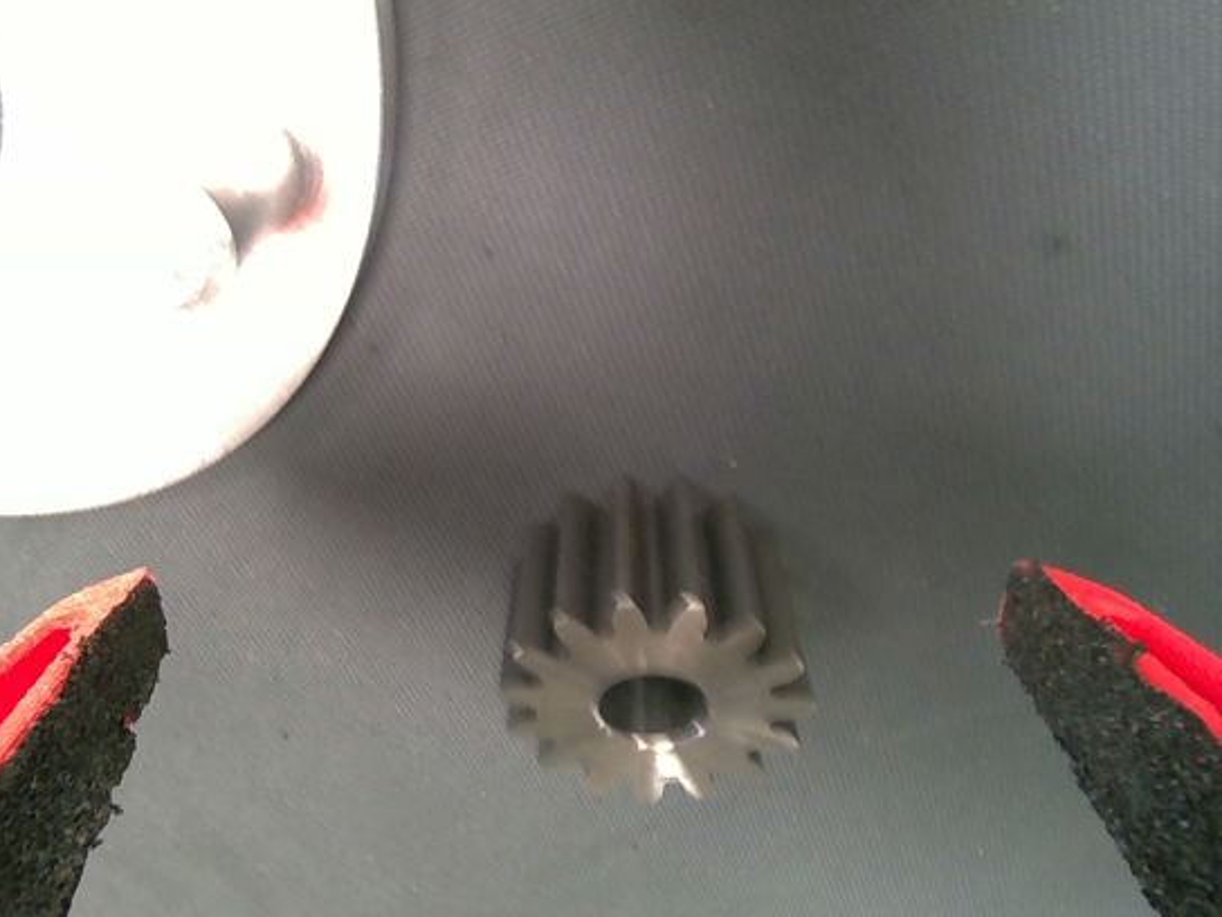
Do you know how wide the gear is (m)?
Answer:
0.040
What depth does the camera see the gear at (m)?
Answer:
0.107
